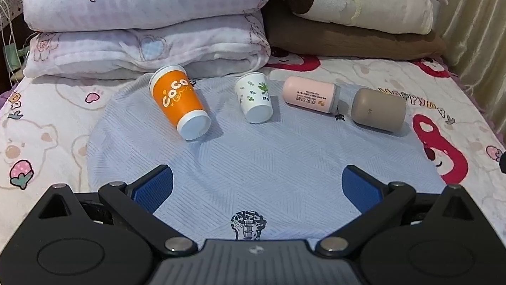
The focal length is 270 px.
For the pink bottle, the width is 5.8 centimeters.
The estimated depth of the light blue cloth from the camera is 41.0 centimeters.
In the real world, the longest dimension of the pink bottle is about 11.4 centimeters.
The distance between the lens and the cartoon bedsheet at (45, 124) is 44.5 centimeters.
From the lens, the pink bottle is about 52.0 centimeters away.
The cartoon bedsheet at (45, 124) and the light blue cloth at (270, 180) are 49.1 centimeters apart.
